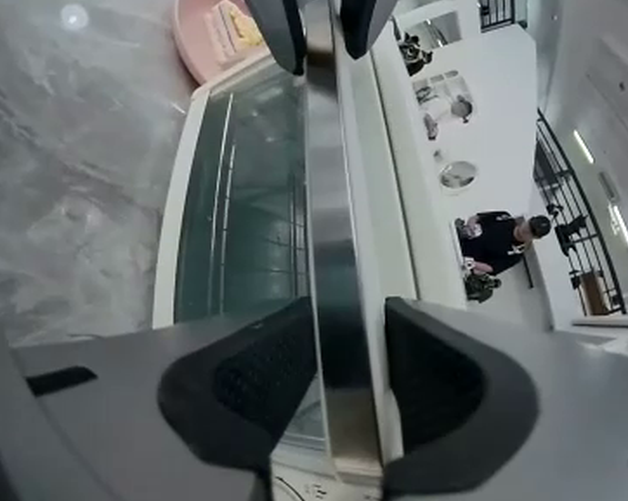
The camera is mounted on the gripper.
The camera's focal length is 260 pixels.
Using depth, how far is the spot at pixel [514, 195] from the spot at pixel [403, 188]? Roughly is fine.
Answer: roughly 155 inches
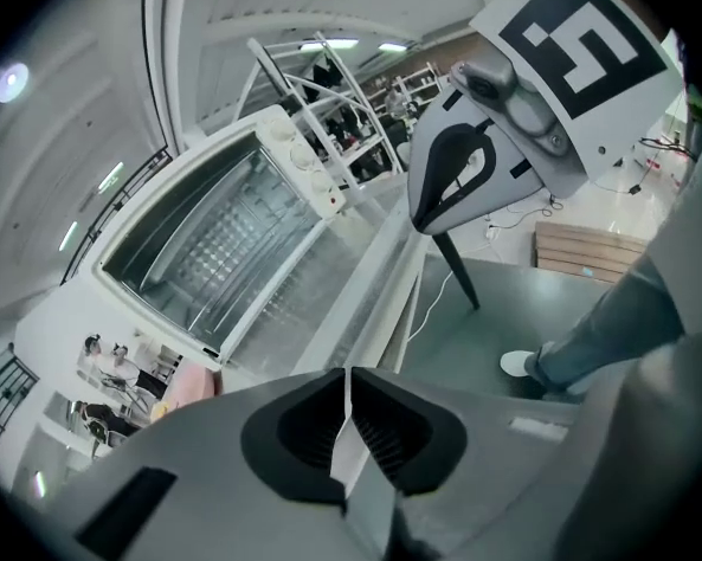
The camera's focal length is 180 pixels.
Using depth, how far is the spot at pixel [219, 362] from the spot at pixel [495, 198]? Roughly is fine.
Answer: roughly 15 inches
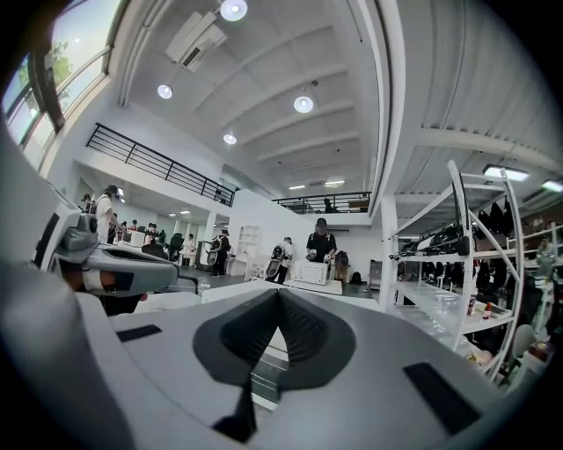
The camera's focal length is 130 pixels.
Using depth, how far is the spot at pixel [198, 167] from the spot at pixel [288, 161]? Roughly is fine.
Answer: roughly 160 inches
